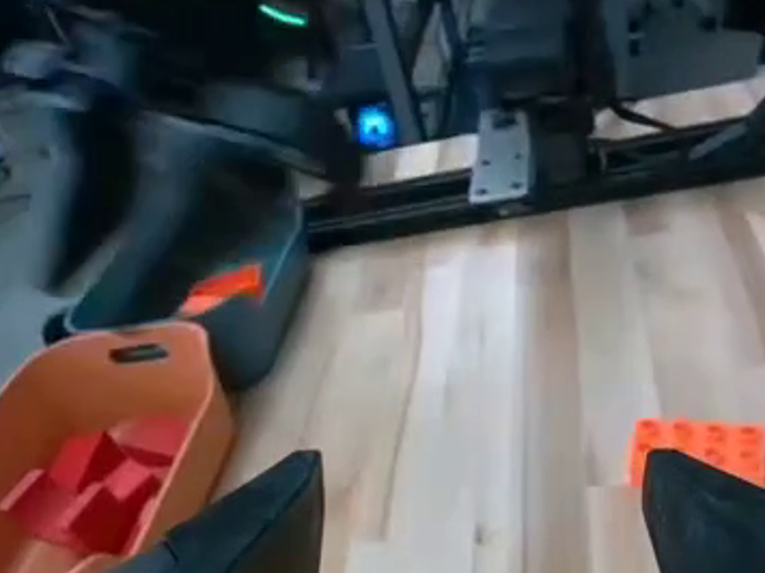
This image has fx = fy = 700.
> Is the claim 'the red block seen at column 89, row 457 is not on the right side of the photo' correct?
yes
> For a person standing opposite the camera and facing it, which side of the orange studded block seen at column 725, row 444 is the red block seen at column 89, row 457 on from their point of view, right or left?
right
